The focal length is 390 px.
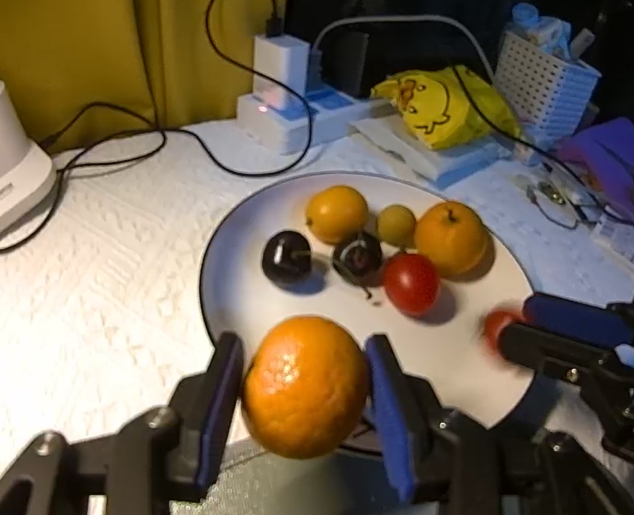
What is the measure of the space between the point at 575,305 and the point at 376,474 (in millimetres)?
118

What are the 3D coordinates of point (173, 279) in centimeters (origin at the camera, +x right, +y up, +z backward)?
(-7.8, -1.3, -20.3)

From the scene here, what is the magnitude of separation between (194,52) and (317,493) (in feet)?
1.015

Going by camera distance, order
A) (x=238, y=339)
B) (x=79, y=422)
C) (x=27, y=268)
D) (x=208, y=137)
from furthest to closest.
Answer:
(x=208, y=137) > (x=27, y=268) > (x=79, y=422) > (x=238, y=339)

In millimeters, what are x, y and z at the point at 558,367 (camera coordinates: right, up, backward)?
(94, -43, -125)

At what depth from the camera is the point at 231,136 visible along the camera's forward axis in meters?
0.313

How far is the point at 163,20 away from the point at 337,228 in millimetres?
209

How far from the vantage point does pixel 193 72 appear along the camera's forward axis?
286 mm

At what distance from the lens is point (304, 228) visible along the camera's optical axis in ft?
0.754

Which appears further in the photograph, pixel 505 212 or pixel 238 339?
pixel 505 212

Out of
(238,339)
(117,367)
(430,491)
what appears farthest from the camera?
(117,367)

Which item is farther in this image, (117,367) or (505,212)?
(505,212)

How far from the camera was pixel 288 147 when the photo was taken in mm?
298

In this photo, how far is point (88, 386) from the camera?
150 millimetres

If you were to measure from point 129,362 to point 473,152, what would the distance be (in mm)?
307

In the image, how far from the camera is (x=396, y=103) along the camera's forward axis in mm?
324

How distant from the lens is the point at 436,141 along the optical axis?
29.5 cm

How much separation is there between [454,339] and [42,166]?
29.0 centimetres

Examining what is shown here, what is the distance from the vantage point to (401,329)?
0.641 feet

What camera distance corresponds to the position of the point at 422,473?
0.219 feet

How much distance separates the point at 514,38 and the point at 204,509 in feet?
1.601

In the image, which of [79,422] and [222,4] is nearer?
[79,422]

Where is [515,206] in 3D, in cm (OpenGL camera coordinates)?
(17.2, 4.4, -30.3)
